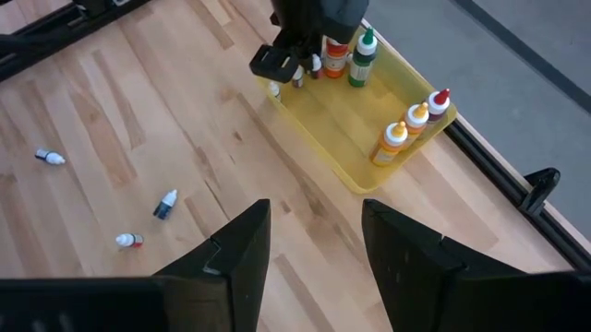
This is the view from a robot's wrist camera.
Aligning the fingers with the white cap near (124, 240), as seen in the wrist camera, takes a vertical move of 19.4cm down.
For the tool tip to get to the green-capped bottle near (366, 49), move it 9.4cm to the right, 5.8cm up and 36.6cm forward.
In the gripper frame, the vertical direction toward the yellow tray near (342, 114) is down.
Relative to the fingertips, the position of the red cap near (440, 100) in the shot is higher.
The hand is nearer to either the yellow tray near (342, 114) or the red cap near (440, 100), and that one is the red cap.
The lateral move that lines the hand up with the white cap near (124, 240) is 24.9cm to the left.
